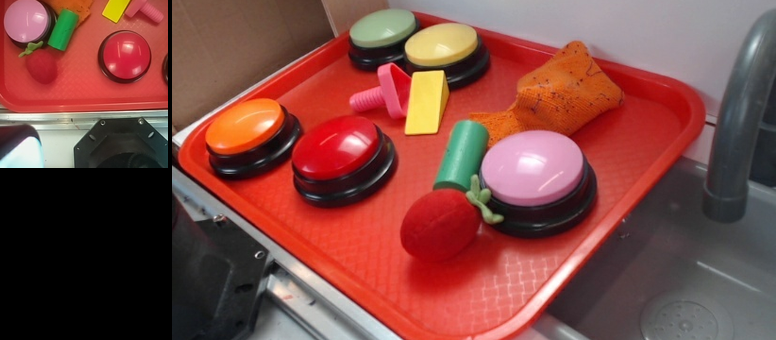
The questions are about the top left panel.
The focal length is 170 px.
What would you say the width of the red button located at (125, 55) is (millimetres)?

82

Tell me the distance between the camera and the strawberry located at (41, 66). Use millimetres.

244

